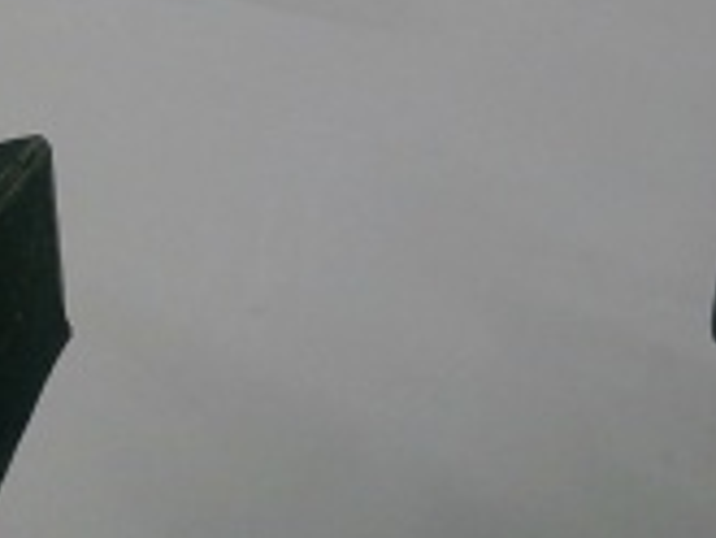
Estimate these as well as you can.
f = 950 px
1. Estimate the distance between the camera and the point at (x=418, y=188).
About 21 cm
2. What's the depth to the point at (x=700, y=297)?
About 18 cm
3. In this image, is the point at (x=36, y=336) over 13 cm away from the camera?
Nope
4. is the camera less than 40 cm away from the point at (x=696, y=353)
Yep
